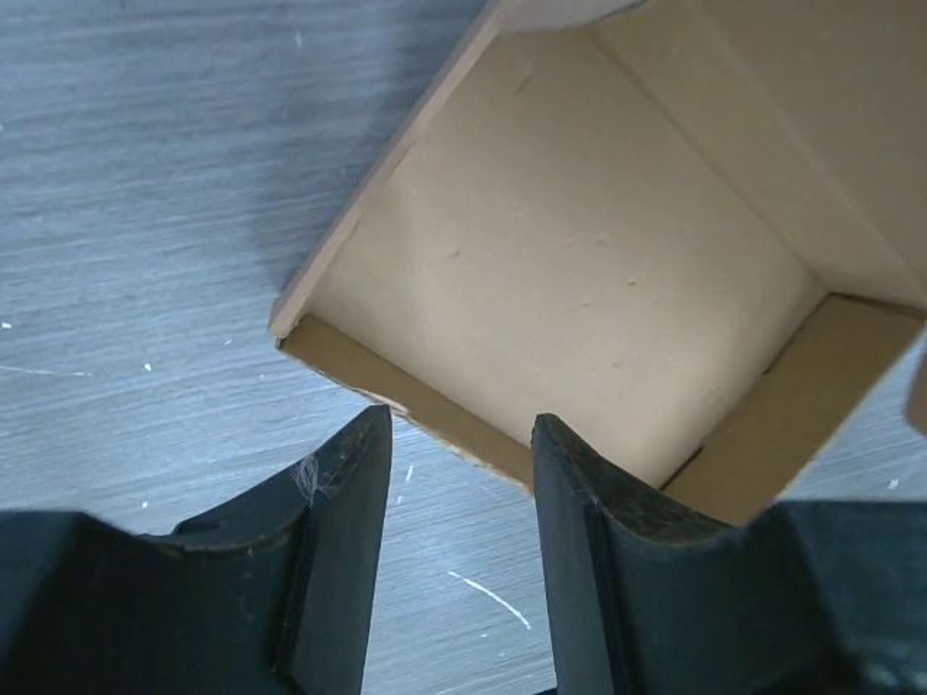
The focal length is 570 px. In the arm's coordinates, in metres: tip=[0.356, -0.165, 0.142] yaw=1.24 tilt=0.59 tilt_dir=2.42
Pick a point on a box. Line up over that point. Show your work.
Box: at (642, 230)
Going straight down, the gripper lands at: (390, 295)
Offset right in the picture: about 0.130 m
Offset up in the picture: about 0.028 m
Picture right, in the arm's axes = (cos(yaw), sin(yaw)) = (cos(1.24), sin(1.24)) = (0.325, 0.946)
Picture up, in the arm's axes = (-sin(yaw), cos(yaw)) = (-0.946, 0.325)
Move = offset right * picture right + offset up * picture up = 0.130 * (0.325, 0.946) + 0.028 * (-0.946, 0.325) = (0.016, 0.132) m
Target = tip + move = (0.356, -0.165) + (0.016, 0.132) = (0.372, -0.033) m
Distance to move = sqrt(0.016^2 + 0.132^2) = 0.133 m
Lined up already (within 0.02 m)? 0.133 >= 0.02, so no
